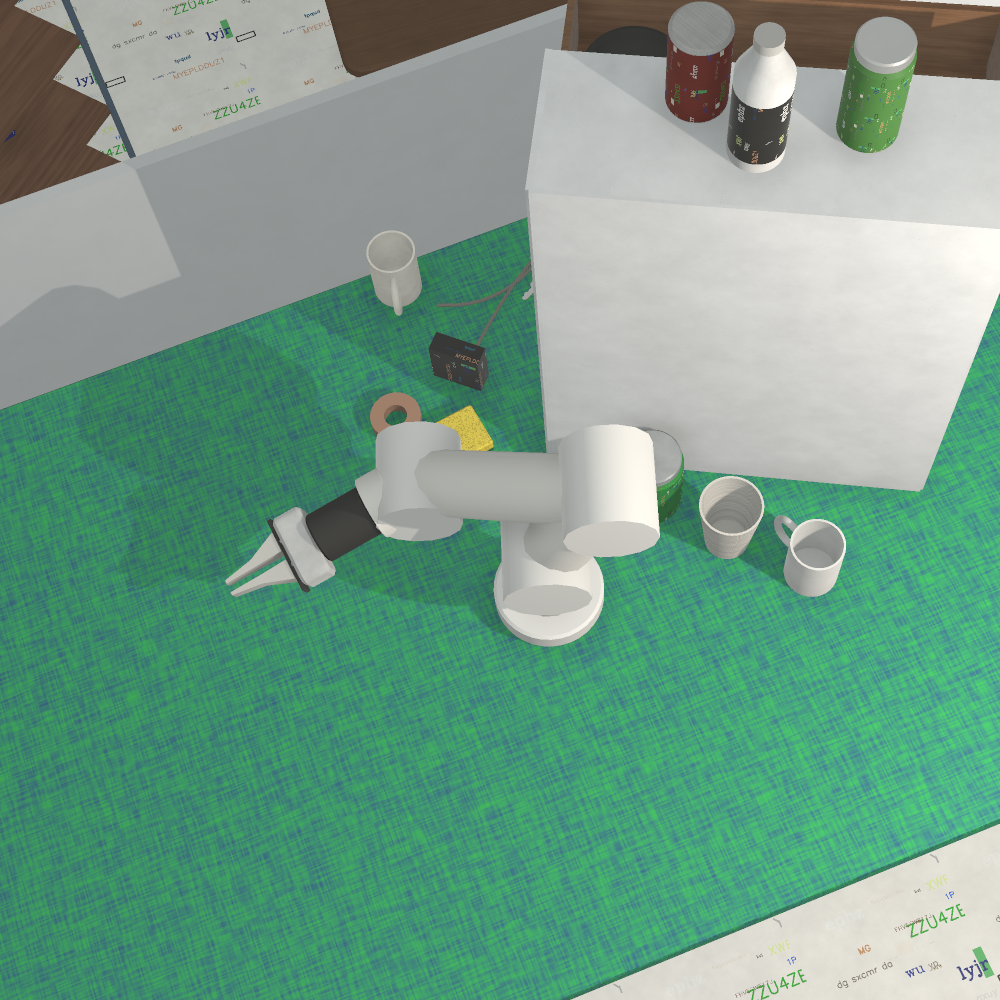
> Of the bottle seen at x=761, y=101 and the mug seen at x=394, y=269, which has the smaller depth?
the bottle
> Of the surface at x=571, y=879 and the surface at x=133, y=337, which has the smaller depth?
the surface at x=571, y=879
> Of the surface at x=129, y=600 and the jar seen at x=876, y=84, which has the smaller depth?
the jar seen at x=876, y=84
